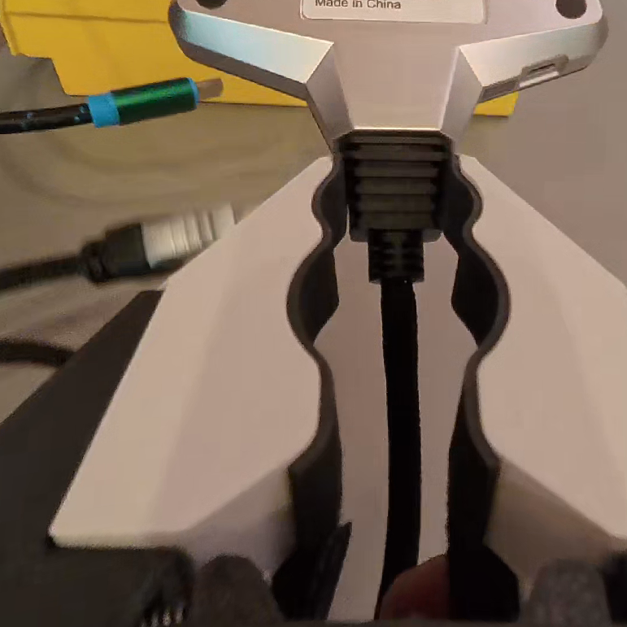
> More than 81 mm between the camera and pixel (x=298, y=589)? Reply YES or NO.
YES
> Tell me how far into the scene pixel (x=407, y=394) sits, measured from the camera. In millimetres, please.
approx. 144 mm
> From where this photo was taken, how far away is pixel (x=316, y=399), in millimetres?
approx. 80 mm
